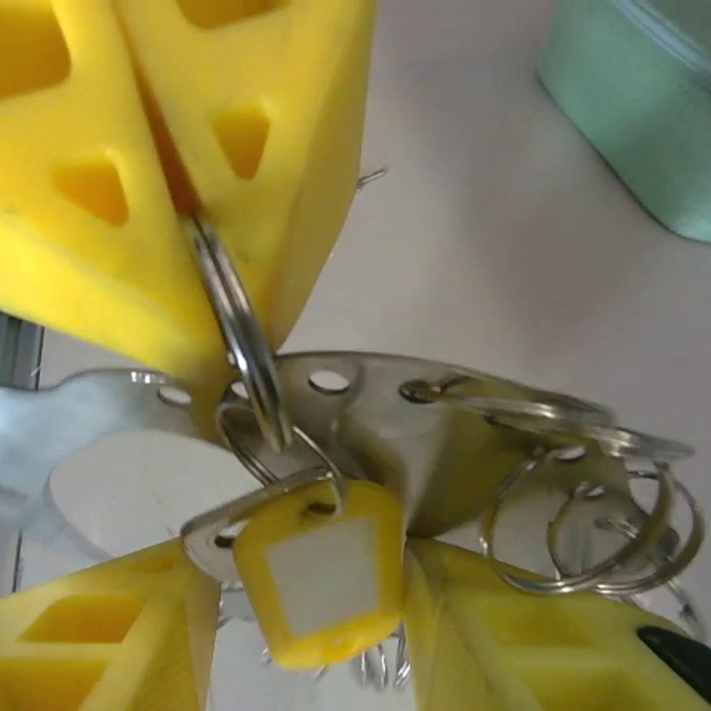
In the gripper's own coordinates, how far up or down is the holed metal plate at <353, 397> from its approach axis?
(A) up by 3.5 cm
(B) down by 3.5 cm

A

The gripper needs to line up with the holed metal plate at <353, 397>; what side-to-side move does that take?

right by 0.5 cm

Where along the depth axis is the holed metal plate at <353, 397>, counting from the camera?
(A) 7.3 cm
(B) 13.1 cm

A

